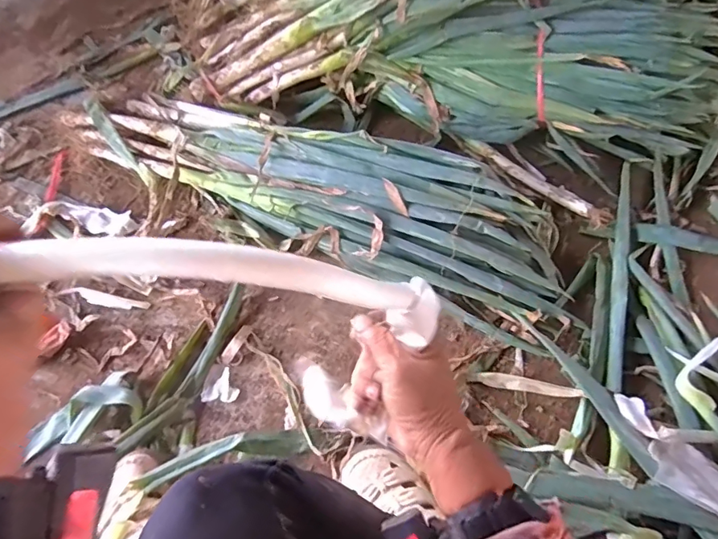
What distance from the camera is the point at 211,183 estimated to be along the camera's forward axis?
0.926 meters

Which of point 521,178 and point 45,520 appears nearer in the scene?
point 45,520

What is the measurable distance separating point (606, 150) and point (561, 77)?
182 mm

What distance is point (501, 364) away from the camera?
2.574 feet

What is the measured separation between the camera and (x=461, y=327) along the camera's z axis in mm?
816

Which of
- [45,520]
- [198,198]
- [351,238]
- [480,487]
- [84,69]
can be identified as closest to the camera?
[45,520]

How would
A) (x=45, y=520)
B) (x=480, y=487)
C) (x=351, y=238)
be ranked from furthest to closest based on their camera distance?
1. (x=351, y=238)
2. (x=480, y=487)
3. (x=45, y=520)

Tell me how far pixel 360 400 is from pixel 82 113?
0.962 m

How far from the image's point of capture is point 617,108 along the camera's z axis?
2.935ft

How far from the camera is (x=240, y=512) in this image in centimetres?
31.1

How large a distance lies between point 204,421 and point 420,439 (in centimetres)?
50.9

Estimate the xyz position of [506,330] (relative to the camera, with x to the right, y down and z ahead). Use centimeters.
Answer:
(24.6, 10.1, 80.6)

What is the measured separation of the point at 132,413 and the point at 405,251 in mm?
497

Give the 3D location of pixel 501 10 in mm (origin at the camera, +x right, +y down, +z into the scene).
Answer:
(270, -490, 914)

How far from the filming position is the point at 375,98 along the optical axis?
1.046 m

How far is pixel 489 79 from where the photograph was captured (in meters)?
0.946

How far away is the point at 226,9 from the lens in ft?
3.581

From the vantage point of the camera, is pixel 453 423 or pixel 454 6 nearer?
pixel 453 423

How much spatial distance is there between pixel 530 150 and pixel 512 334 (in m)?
0.461

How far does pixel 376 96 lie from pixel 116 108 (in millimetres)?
574

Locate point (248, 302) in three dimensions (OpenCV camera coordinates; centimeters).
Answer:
(-18.9, 5.8, 84.1)

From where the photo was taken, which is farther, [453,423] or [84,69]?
[84,69]

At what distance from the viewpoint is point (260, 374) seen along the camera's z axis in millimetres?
778
